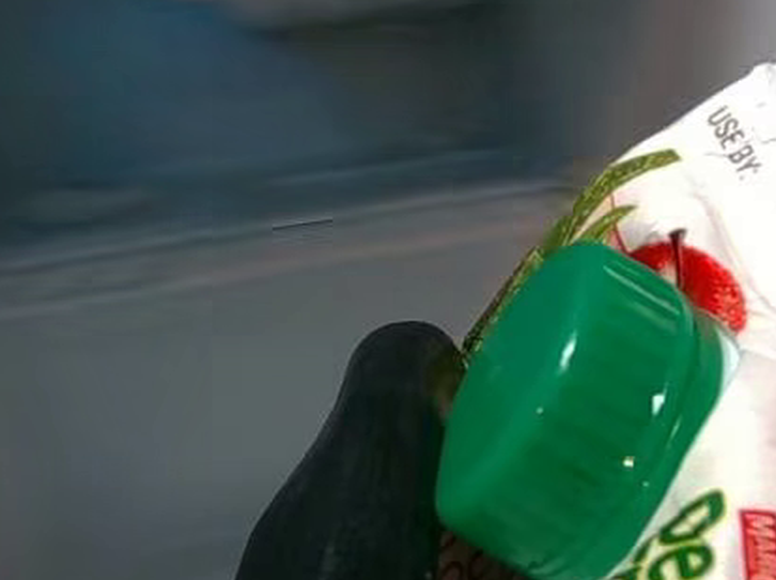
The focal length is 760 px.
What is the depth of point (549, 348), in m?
0.061
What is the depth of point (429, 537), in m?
0.063
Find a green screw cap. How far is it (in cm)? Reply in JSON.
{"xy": [592, 381], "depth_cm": 5.9}
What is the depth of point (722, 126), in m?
0.084
